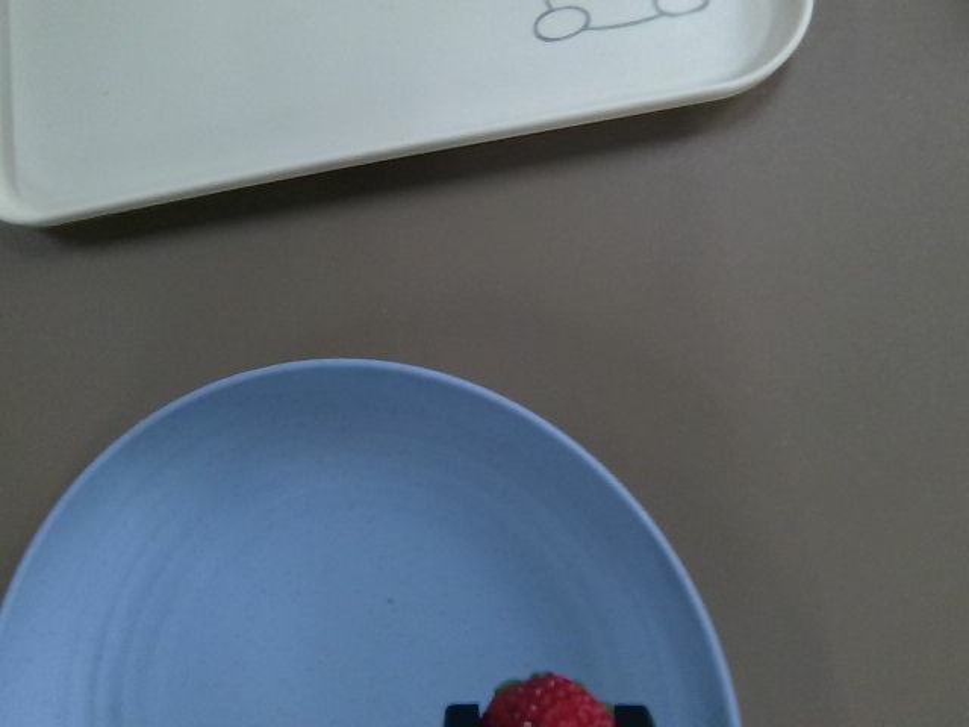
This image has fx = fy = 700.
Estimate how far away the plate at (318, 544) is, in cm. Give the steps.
Physical size ≈ 19.1 cm
Edges: (34, 543), (666, 543)
Size in pixels = 666 − 34 = 632 px
Distance from the camera = focal length × physical size / size in pixels = 700 × 19.1 / 632 = 21.2 cm
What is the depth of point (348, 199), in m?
0.25
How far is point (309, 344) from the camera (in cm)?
24.4
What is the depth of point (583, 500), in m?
0.20
